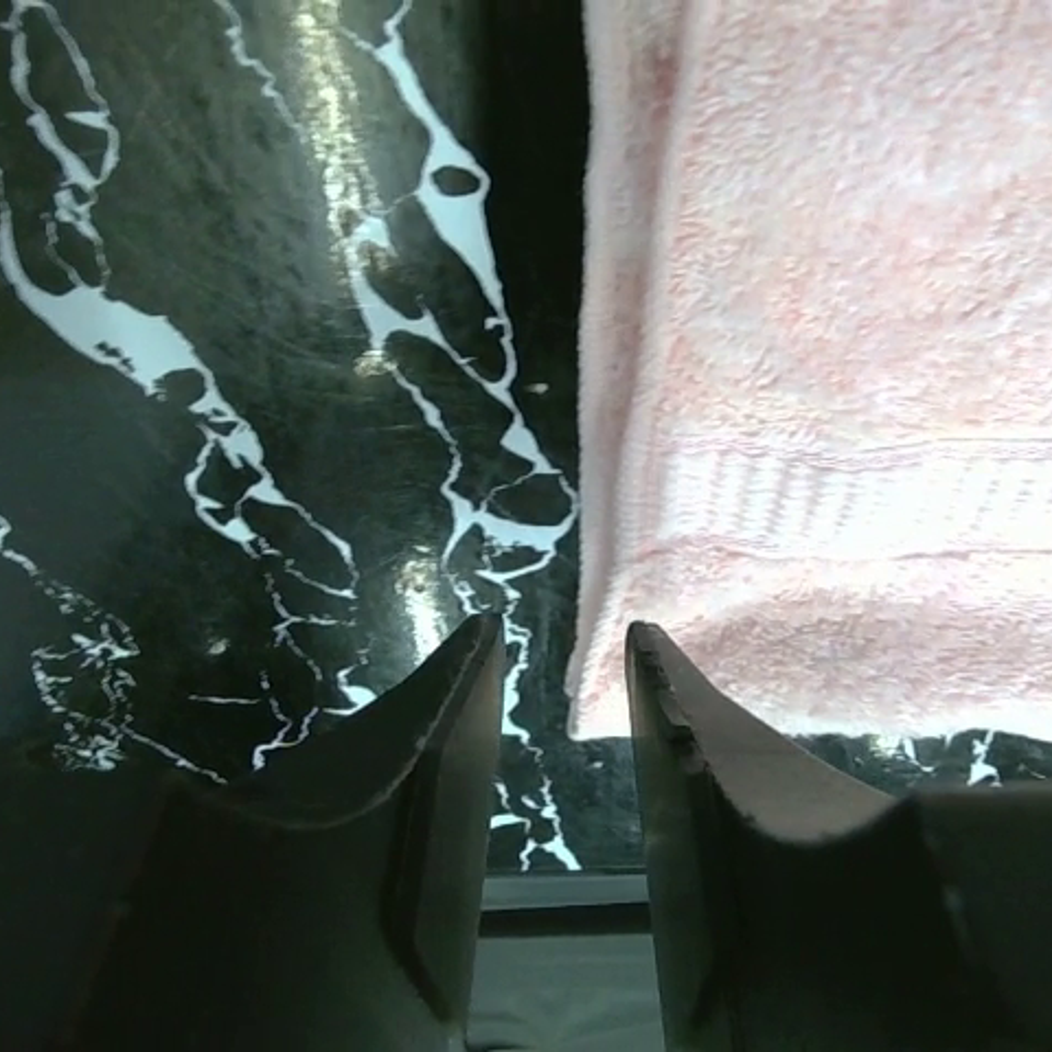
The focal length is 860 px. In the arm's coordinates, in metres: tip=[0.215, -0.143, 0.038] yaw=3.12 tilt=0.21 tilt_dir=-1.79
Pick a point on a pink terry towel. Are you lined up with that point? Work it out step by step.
Pink terry towel: at (930, 307)
Going straight down, the gripper lands at: (560, 535)
Error right in the picture: about 0.060 m
Error up in the picture: about 0.051 m
Picture right, in the arm's axes = (cos(yaw), sin(yaw)) = (cos(3.12), sin(3.12)) = (-1.000, 0.022)
Picture up, in the arm's axes = (-sin(yaw), cos(yaw)) = (-0.022, -1.000)
Move = error right * picture right + error up * picture up = 0.060 * (-1.000, 0.022) + 0.051 * (-0.022, -1.000) = (-0.061, -0.050) m
Target = tip + move = (0.215, -0.143) + (-0.061, -0.050) = (0.154, -0.193) m
Distance to move = sqrt((-0.061)^2 + (-0.050)^2) = 0.079 m
Lined up (within 0.02 m)? 0.079 >= 0.02, so no
